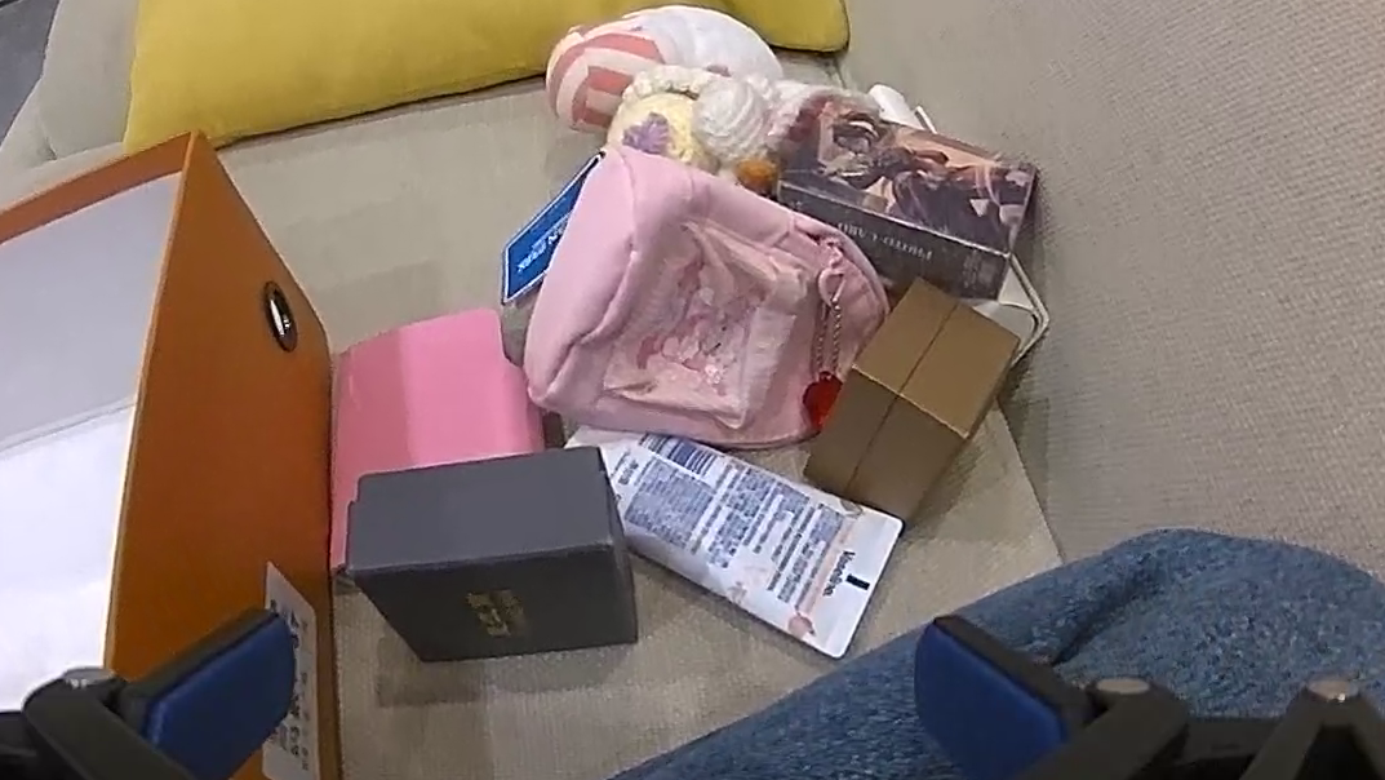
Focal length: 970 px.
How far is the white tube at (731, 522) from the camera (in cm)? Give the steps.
Actual size ≈ 4.7 cm
Opposite edges: (706, 590), (753, 465)
Size in the image = sqrt((753 - 706)^2 + (590 - 465)^2) = 134 px
Depth = focal length * actual size / size in the image = 970 * 4.7 / 134 = 34.0 cm
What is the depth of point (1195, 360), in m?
0.263
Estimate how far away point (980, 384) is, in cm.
31.5
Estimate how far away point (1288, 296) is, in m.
0.222
